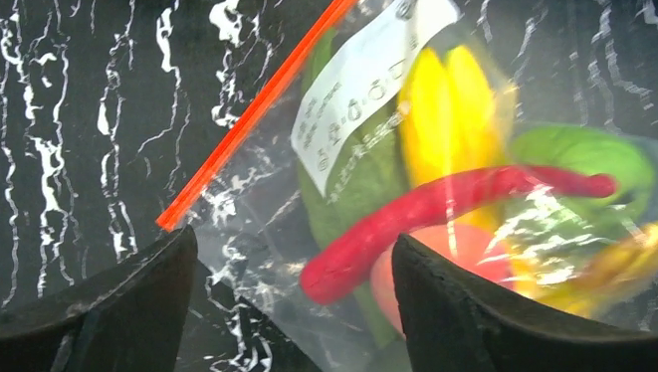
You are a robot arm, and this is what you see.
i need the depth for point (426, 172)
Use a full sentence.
Point (426, 172) lies at roughly 22.8cm from the camera.

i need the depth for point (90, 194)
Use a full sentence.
Point (90, 194) lies at roughly 33.6cm from the camera.

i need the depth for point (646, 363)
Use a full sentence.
Point (646, 363) lies at roughly 4.7cm from the camera.

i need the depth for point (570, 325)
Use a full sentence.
Point (570, 325) lies at roughly 7.2cm from the camera.

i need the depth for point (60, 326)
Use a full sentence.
Point (60, 326) lies at roughly 6.7cm from the camera.

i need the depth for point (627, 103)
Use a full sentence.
Point (627, 103) lies at roughly 30.6cm from the camera.

